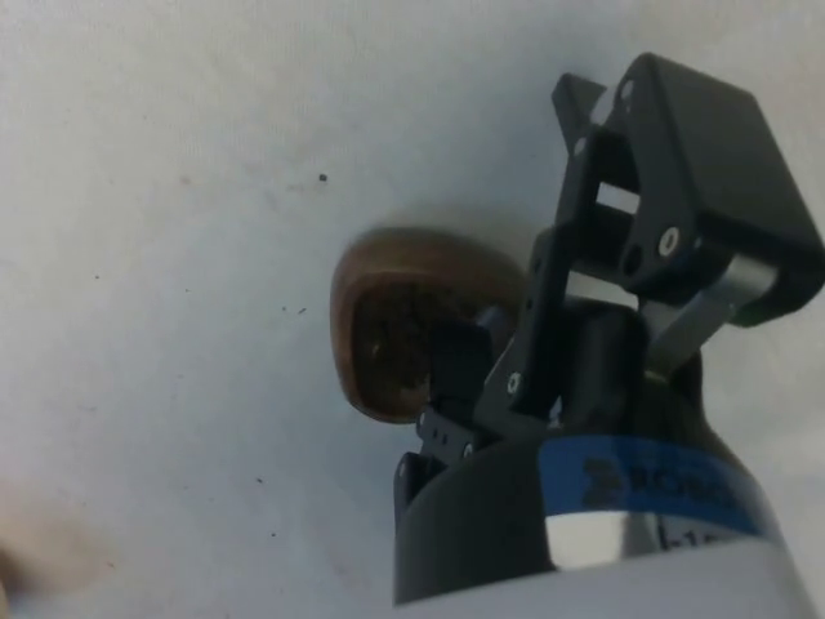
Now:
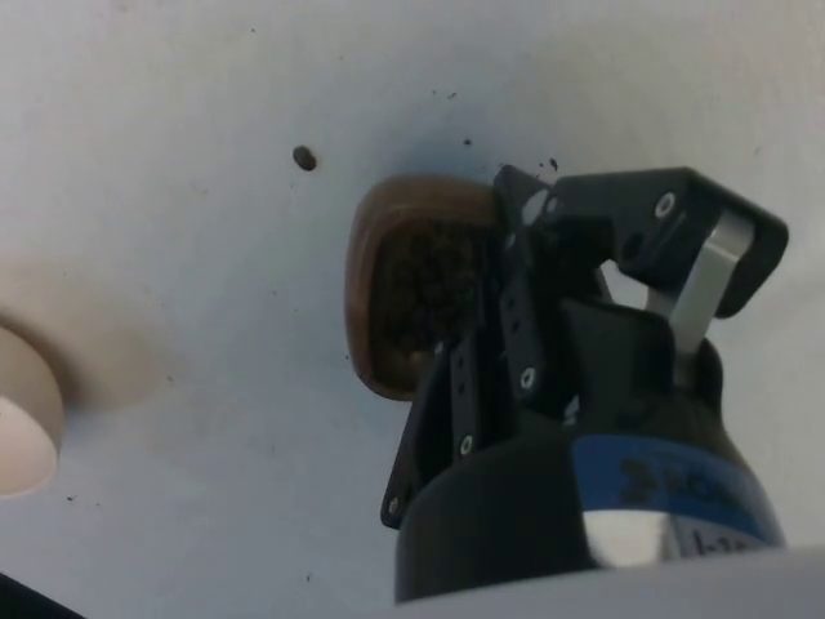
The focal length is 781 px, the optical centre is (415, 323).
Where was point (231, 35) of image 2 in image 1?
[80, 284]
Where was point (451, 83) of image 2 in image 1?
[300, 303]
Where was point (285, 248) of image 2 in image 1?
[185, 449]
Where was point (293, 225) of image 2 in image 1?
[186, 429]
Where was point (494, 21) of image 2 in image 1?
[323, 251]
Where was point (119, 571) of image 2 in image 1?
out of view
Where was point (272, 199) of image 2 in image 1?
[160, 410]
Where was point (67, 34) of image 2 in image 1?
out of view
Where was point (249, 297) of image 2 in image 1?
[163, 492]
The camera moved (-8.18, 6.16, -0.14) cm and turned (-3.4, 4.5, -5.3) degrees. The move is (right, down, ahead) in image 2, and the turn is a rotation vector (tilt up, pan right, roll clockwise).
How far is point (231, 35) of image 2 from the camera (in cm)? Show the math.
Same point in image 1: (80, 284)
Lens distortion: small
With the camera's turn undone = (80, 284) rotated by (3.4, -4.5, 5.3) degrees = (10, 200)
Disparity in x = 10 − 231 = -221 px
Pixels from centre = 10 − 415 = -405 px
Depth = (focal length × move right − pixels from centre × move ahead) / disparity = (781 × (-8.18) − (-405) × (-0.14)) / (-221) = (-6388.58 − 56.7) / (-221) = -6445.28 / (-221) = 29.2 cm
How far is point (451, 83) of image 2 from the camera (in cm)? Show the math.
Same point in image 1: (300, 303)
Lens distortion: small
With the camera's turn undone = (300, 303) rotated by (3.4, -4.5, 5.3) degrees = (241, 242)
Disparity in x = 241 − 451 = -210 px
Pixels from centre = 241 − 415 = -174 px
Depth = (focal length × move right − pixels from centre × move ahead) / disparity = (781 × (-8.18) − (-174) × (-0.14)) / (-210) = (-6388.58 − 24.36) / (-210) = -6412.94 / (-210) = 30.5 cm
